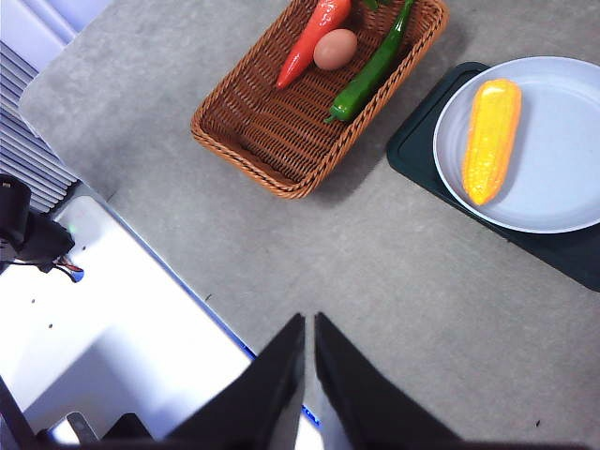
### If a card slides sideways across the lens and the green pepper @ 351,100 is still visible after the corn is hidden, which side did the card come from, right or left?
right

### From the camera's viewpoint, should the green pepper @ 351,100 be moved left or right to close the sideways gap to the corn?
right

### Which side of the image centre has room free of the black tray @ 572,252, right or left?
left

